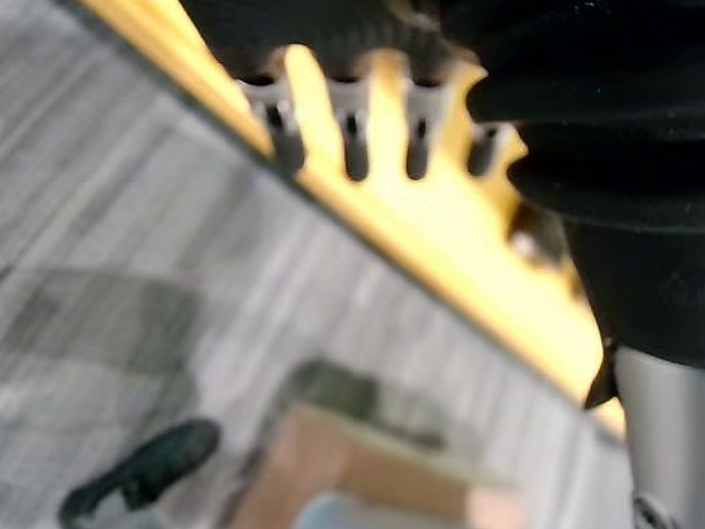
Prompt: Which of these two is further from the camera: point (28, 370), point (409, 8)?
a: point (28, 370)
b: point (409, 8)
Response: a

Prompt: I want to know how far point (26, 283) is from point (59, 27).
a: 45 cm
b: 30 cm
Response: b

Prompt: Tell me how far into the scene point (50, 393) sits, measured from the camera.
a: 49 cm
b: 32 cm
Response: a

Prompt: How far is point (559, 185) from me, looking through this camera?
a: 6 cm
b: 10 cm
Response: a

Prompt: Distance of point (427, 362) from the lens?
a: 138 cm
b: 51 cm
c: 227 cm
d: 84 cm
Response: d

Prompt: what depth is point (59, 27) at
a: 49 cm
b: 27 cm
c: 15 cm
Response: a

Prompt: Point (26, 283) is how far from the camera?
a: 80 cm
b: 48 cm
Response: b

